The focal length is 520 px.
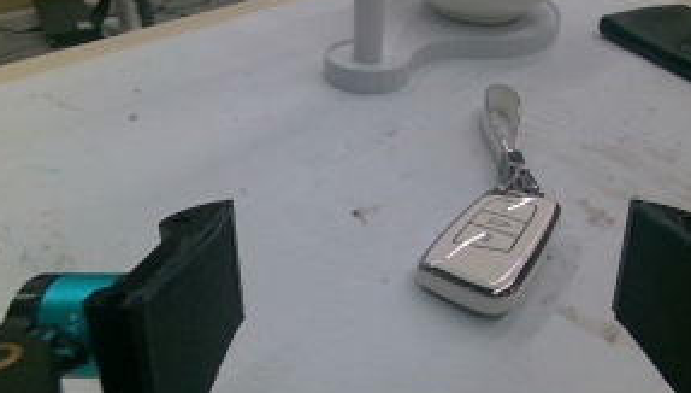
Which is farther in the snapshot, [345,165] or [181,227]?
[345,165]

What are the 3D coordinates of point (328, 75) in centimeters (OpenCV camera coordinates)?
(-1.0, -7.9, 35.1)

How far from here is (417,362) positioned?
0.179 metres

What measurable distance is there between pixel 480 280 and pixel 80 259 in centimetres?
16.0

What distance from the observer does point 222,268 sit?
0.094 m

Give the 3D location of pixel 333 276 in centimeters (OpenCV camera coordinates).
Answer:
(-0.5, 3.2, 21.2)

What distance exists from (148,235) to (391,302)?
11.0 cm

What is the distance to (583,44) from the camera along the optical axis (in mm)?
422

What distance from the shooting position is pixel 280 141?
11.53 inches

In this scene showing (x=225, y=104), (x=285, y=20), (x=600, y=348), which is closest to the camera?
(x=600, y=348)

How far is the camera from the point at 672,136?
308 mm

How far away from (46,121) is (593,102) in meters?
0.334

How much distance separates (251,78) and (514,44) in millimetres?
195

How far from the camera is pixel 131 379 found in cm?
7.0

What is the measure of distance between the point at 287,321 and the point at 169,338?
121 millimetres

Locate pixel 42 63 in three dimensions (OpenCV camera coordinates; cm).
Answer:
(-20.4, -8.9, 36.9)

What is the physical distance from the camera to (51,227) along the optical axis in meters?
0.233

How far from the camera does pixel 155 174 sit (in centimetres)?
26.6

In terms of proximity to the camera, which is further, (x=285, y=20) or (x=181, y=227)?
(x=285, y=20)

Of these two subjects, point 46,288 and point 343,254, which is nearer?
point 46,288

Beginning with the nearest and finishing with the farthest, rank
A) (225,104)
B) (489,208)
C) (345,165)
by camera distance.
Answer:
(489,208) → (345,165) → (225,104)

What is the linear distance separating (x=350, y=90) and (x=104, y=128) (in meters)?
0.146

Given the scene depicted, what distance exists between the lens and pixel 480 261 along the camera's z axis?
7.66 inches
